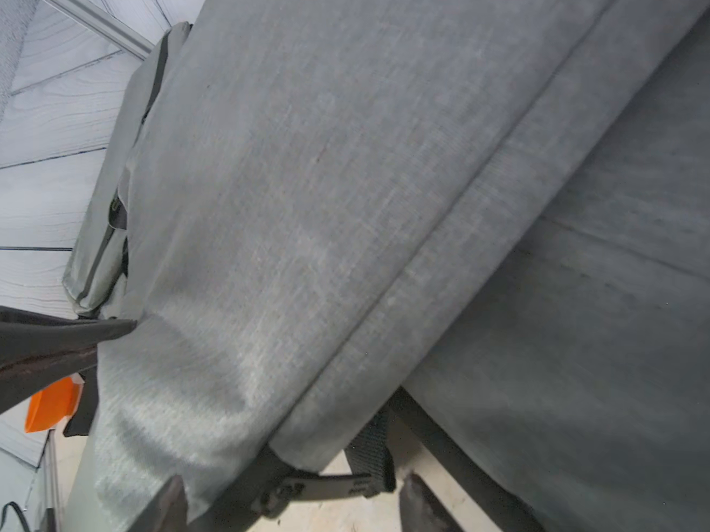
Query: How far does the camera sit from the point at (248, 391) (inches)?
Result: I'd estimate 4.1 inches.
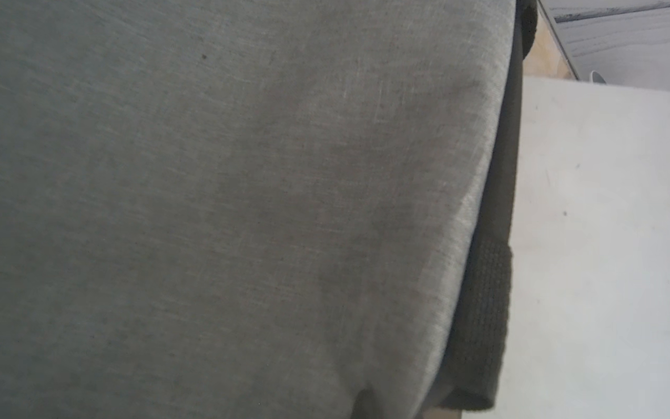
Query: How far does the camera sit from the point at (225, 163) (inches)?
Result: I'd estimate 4.6 inches.
